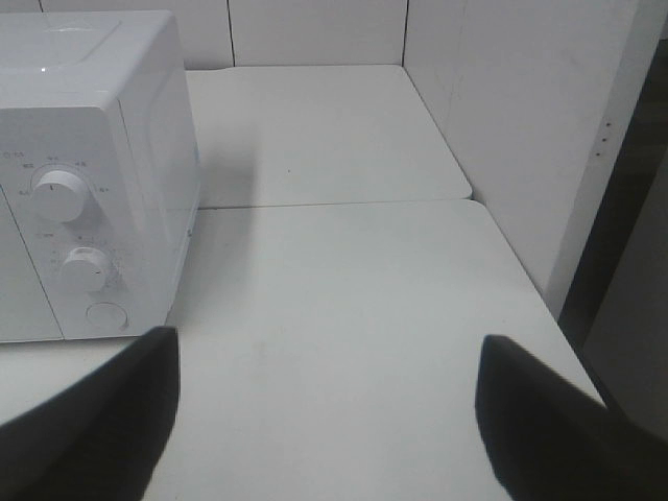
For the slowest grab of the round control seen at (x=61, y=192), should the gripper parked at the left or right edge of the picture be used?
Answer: Right
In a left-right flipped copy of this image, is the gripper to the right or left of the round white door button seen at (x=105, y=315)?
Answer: Left
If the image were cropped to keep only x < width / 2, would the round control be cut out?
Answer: No
